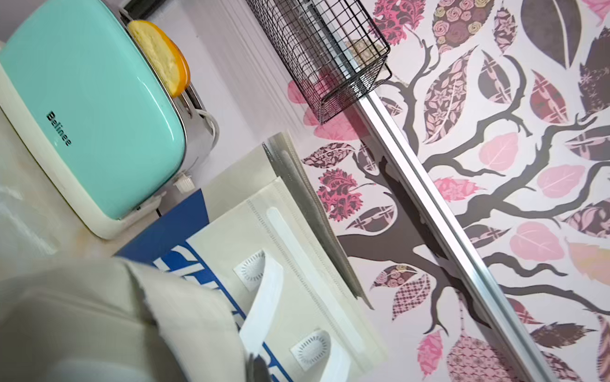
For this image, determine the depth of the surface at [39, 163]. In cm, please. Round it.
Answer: 34 cm
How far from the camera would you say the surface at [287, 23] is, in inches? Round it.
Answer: 22 in
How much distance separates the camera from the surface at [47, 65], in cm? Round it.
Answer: 33 cm
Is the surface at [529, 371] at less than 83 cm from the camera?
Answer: yes
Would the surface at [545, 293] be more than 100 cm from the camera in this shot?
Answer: no
